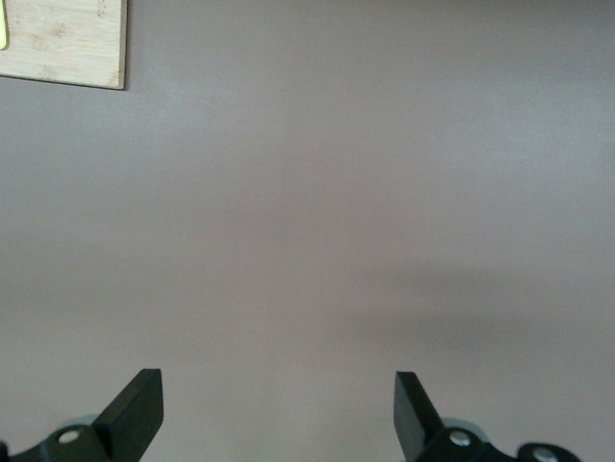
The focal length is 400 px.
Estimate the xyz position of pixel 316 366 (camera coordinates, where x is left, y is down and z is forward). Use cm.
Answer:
(-1.4, 21.8, 63.2)

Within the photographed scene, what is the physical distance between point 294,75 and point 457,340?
47.6 centimetres

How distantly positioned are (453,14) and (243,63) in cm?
29.8

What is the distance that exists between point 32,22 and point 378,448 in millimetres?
827

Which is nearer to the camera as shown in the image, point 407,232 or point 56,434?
point 56,434

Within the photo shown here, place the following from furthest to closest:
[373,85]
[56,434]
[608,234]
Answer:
[608,234], [373,85], [56,434]

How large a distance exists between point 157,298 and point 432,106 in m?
0.502

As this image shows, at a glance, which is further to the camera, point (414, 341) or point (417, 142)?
point (414, 341)

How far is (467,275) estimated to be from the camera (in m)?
0.607

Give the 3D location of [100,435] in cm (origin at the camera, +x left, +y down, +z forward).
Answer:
(6.2, 6.1, 11.6)

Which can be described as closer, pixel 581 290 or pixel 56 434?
pixel 56 434

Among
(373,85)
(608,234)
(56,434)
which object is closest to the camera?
(56,434)

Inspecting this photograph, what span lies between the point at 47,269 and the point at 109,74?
30.9 cm

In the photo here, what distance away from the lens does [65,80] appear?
0.556 m

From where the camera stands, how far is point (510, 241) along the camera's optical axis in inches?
23.57

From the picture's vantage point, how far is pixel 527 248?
1.970 feet

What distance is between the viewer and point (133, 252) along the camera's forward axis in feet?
1.971

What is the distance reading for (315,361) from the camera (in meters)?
0.631

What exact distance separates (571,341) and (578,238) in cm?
16.9

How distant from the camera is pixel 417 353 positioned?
0.629 metres

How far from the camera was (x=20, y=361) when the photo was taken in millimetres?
629

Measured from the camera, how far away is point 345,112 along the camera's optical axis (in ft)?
1.860

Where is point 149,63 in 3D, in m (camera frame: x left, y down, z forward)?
(0.222, -0.235, 0.555)
